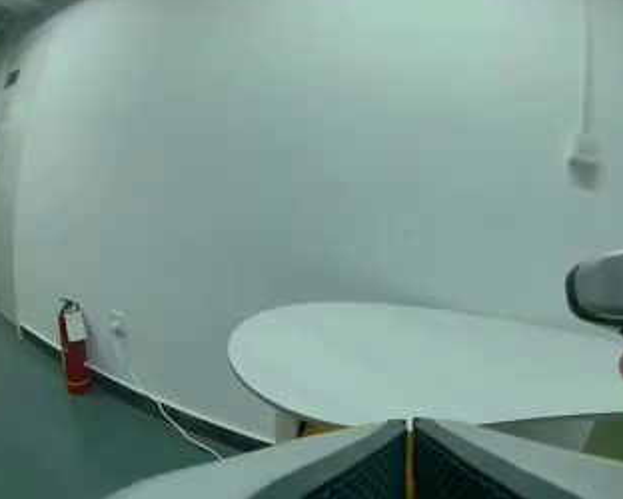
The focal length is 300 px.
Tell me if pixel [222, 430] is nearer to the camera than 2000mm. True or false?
True
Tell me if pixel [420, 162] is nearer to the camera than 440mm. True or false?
False
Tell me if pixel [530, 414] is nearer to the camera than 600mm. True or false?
True
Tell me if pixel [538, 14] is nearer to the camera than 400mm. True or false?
False
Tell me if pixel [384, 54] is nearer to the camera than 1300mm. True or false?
True
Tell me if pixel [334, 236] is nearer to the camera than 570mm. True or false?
False
